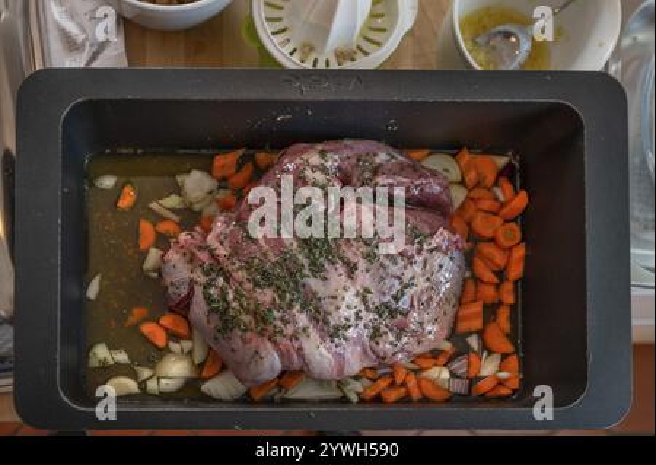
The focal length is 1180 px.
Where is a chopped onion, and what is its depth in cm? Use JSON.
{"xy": [314, 391], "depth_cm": 96.6}
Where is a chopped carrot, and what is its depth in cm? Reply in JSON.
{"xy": [467, 168], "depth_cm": 99.3}
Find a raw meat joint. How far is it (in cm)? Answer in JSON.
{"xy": [322, 276], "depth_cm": 91.9}
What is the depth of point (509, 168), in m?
1.004
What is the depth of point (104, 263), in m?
0.979
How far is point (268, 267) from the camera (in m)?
0.921
